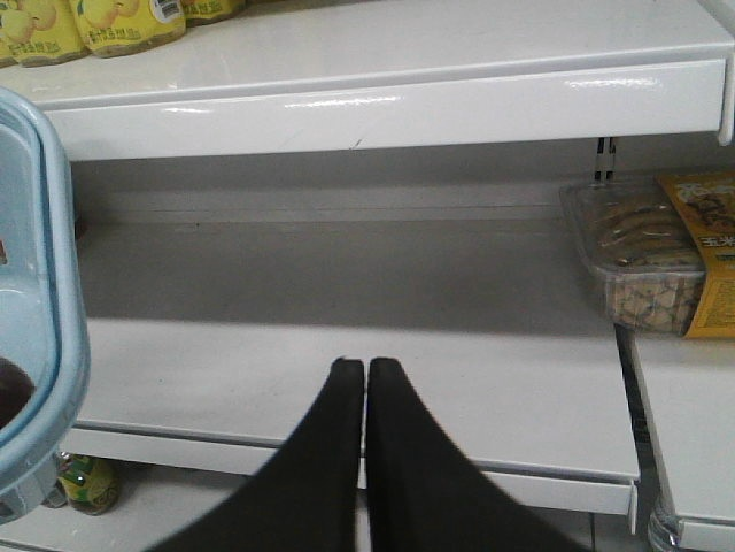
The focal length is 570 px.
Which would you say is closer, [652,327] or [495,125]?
[495,125]

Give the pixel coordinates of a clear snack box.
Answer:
(633,259)

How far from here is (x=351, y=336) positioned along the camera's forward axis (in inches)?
22.12

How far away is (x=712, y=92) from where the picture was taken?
229mm

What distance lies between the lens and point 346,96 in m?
0.28

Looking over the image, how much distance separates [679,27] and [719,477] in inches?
11.87

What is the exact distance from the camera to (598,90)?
0.24m

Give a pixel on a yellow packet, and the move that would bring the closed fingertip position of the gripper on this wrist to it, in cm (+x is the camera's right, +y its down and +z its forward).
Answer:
(708, 252), offset (26.0, -3.4, 31.9)

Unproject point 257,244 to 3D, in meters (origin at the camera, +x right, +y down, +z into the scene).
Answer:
(-0.144, -0.018, 0.737)

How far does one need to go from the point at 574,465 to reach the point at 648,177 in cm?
29.3

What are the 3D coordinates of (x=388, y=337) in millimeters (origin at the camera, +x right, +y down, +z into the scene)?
(20, 77, 551)

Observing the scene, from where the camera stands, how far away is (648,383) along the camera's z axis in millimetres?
459

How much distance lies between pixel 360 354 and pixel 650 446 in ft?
0.82

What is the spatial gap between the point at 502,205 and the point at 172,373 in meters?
0.41

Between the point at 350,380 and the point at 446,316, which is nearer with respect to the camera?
the point at 350,380

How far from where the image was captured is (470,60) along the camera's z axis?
26.2 cm

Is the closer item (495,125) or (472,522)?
(472,522)

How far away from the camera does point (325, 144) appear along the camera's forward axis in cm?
29.0

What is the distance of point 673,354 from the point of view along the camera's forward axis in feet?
1.57
